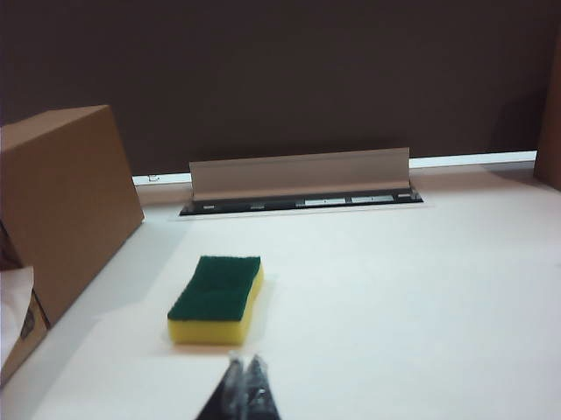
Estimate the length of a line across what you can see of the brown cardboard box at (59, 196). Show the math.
Actual size ≈ 21.9 cm
Edge pixels: (35, 116), (86, 285)
Size in pixels = √((86 - 35)² + (285 - 116)²) = 177 px
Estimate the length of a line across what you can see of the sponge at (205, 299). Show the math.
Actual size ≈ 7.4 cm
Edge pixels: (177, 299), (254, 301)
Size in pixels = √((254 - 177)² + (301 - 299)²) = 77 px
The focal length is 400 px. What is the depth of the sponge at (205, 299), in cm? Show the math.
Depth = focal length · actual size / size in pixels = 400 · 7.4 / 77 = 38.4 cm
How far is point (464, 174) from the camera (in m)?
0.687
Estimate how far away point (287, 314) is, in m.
0.396
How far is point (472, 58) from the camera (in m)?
0.626
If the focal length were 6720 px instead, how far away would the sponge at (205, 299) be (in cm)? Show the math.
Depth = focal length · actual size / size in pixels = 6720 · 7.4 / 77 = 645.8 cm
